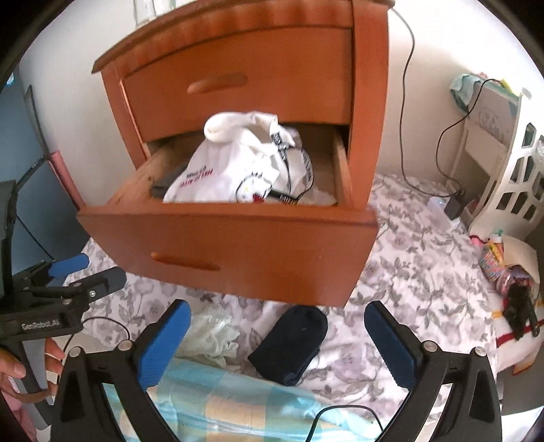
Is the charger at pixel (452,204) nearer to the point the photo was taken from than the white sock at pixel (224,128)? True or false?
False
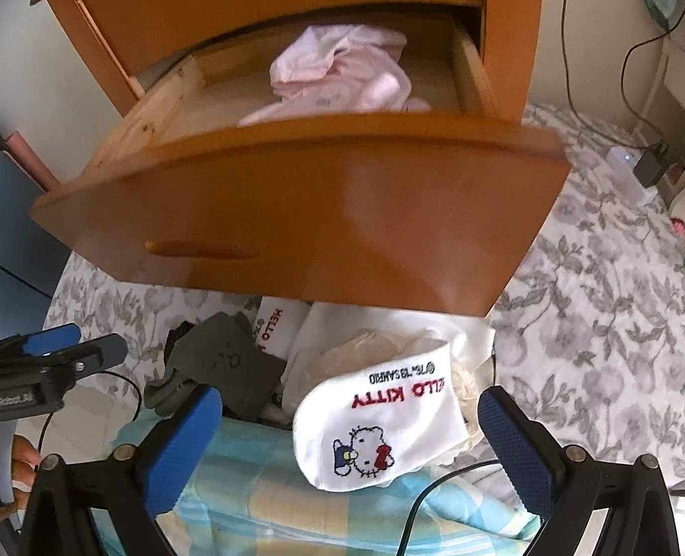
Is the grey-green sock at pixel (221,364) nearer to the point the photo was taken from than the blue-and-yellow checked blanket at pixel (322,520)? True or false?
False
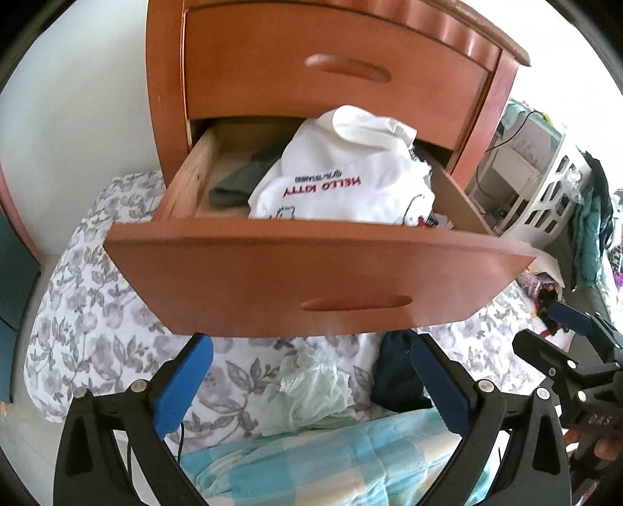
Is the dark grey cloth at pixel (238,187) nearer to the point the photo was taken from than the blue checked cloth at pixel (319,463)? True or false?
False
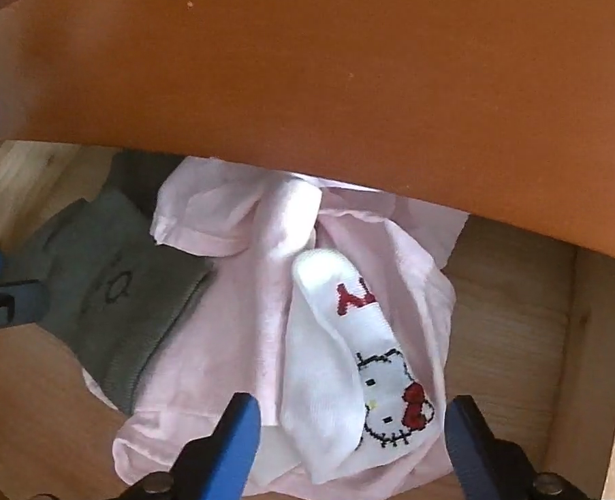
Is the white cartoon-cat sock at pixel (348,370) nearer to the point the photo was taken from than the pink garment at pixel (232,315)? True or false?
True
